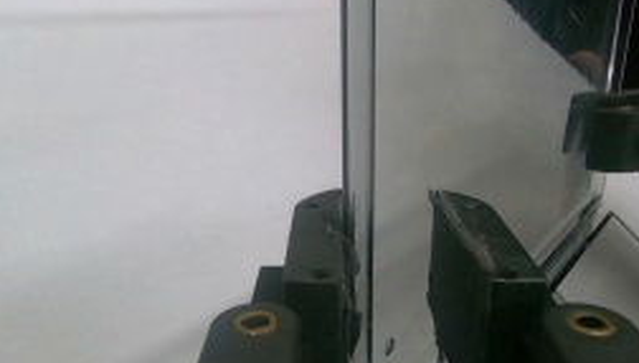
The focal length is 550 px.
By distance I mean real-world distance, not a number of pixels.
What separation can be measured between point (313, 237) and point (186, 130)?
12.4 centimetres

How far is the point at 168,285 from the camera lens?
155mm

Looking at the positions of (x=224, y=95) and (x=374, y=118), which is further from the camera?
(x=224, y=95)

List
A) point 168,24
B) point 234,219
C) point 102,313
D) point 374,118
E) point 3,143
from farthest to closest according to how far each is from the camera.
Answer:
1. point 168,24
2. point 234,219
3. point 3,143
4. point 102,313
5. point 374,118

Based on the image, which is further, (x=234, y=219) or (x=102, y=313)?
(x=234, y=219)

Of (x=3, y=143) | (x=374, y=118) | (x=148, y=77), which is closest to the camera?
(x=374, y=118)

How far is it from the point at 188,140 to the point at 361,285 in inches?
4.88

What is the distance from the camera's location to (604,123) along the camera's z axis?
202 millimetres

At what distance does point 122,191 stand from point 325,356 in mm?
112

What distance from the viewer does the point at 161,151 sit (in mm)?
189

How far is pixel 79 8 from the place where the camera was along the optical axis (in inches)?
8.60

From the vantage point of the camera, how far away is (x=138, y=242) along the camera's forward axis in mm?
160

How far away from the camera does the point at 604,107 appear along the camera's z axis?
20.7 cm

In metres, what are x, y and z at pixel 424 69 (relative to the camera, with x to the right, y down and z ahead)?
(0.019, -0.020, 0.101)

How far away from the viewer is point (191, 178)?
0.615ft

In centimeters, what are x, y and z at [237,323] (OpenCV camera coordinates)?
(-1.1, 1.8, 7.0)

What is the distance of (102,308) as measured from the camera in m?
0.141

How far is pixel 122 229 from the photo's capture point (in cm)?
16.0

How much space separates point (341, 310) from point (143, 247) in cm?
9.8

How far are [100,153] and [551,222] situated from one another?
0.153m

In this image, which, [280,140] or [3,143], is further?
[280,140]

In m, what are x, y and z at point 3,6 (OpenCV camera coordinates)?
(-0.110, -0.060, 0.199)

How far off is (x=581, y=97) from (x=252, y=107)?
0.127 metres
